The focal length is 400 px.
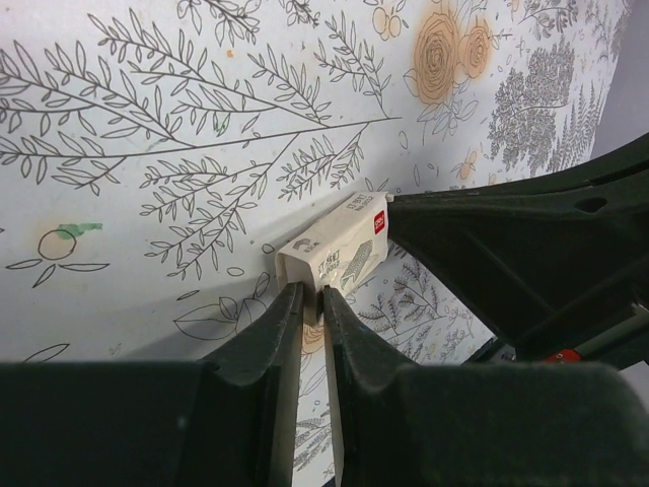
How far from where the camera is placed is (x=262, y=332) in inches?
3.80

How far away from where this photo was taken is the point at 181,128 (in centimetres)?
11.4

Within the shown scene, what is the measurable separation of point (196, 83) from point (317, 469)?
208mm

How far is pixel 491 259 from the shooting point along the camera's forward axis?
162mm

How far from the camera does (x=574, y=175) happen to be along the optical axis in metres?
0.156

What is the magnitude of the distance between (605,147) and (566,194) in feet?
1.439

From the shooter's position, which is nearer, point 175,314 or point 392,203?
point 175,314

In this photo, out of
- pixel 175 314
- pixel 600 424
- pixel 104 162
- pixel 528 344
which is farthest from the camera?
pixel 528 344

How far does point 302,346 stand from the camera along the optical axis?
0.182m

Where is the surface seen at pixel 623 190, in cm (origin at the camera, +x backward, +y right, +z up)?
(-13.4, 10.5, 1.9)

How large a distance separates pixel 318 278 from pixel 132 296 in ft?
0.200

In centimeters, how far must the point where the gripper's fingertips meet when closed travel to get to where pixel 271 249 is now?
2.4

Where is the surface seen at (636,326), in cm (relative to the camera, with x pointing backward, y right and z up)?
(-13.6, 11.0, -2.7)

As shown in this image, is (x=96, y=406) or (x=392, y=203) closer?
(x=96, y=406)

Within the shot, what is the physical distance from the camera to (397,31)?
6.55 inches

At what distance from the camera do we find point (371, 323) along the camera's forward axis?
21.9cm

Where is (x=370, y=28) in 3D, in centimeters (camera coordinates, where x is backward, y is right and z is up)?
(-15.5, 2.1, 8.6)

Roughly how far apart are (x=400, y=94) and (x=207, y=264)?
0.377 ft

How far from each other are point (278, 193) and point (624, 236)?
0.122 m

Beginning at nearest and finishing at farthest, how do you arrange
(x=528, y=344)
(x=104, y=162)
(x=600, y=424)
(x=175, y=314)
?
(x=600, y=424)
(x=104, y=162)
(x=175, y=314)
(x=528, y=344)

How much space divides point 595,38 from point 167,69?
0.406 meters

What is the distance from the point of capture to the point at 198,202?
12.4 centimetres

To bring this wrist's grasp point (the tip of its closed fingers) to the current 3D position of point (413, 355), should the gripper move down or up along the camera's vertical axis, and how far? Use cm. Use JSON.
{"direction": "down", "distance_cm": 5.6}

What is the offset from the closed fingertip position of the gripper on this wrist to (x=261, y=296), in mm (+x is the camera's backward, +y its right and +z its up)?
(-5, -20, -1)

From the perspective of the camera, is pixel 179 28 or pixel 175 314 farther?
pixel 175 314

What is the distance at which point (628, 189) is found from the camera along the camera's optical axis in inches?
5.25

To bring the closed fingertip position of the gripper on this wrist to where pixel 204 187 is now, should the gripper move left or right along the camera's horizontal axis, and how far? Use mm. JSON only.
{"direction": "left", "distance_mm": 34}
